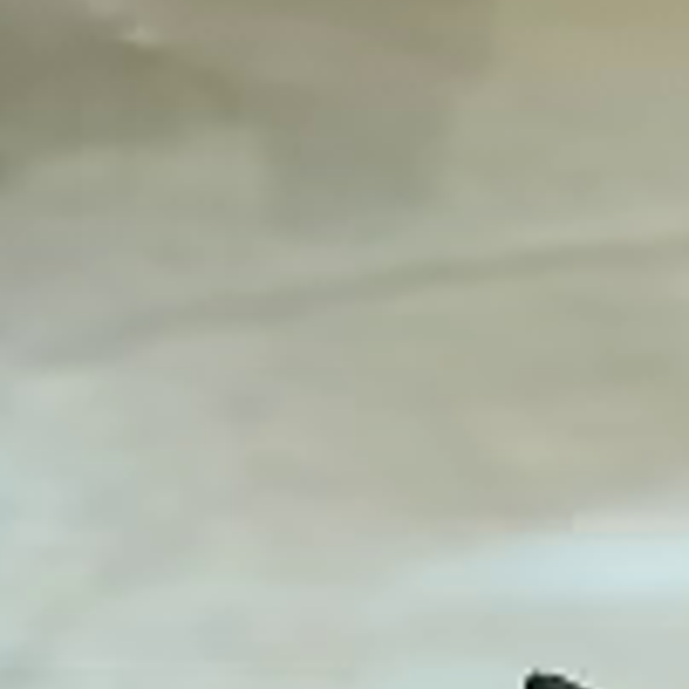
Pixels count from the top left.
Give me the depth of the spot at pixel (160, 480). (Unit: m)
0.255
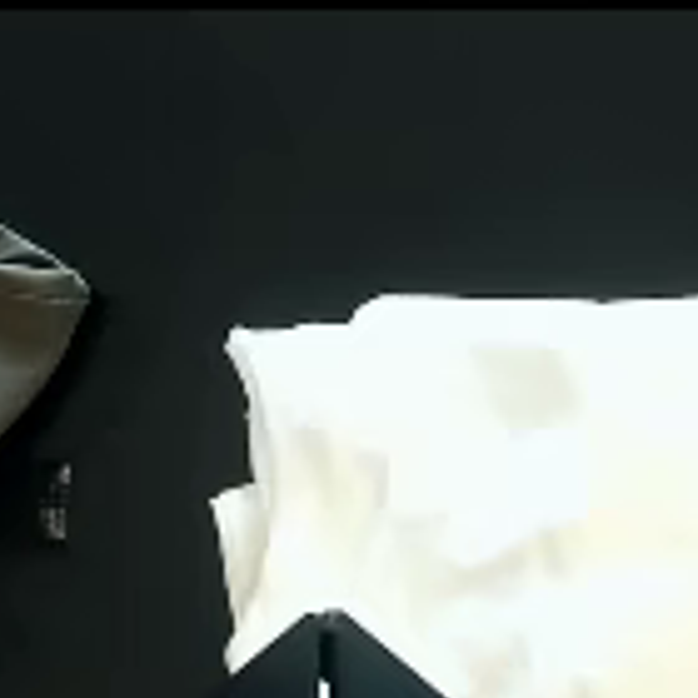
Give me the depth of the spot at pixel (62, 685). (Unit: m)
0.425
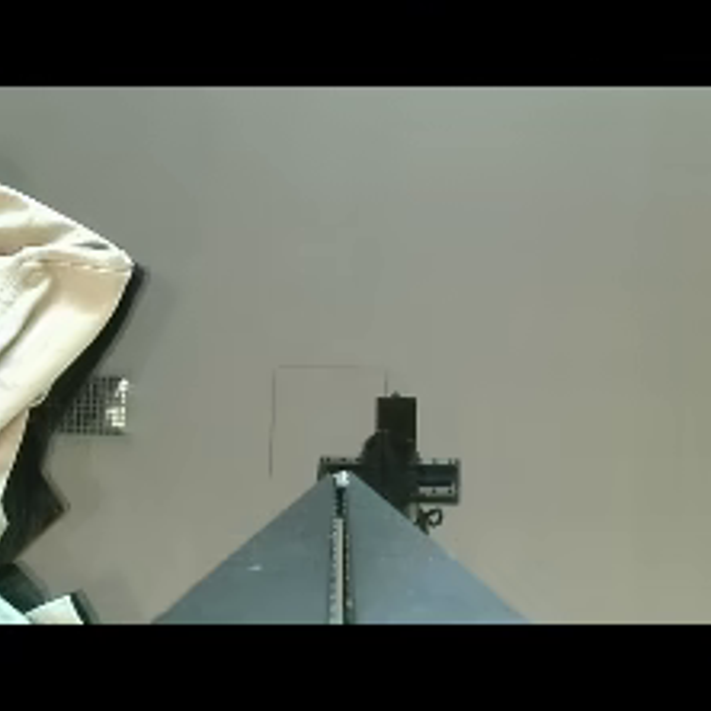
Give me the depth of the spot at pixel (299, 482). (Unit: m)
0.418
